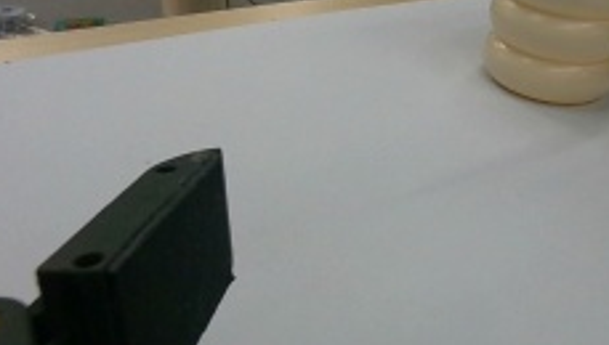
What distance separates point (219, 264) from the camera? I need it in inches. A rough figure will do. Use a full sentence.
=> Point (219, 264) has a depth from the camera of 4 in.
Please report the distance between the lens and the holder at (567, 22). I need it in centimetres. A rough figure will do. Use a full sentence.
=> The estimated depth of the holder at (567, 22) from the camera is 35 cm.
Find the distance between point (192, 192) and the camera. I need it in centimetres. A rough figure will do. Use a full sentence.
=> From the lens, point (192, 192) is about 9 cm away.
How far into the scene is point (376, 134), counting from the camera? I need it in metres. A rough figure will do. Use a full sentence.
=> The z-distance from the camera to point (376, 134) is 0.35 m.
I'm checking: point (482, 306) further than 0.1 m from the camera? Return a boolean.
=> True
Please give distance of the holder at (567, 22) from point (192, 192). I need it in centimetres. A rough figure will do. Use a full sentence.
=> Measured point to point, the holder at (567, 22) and point (192, 192) are 34 cm apart.
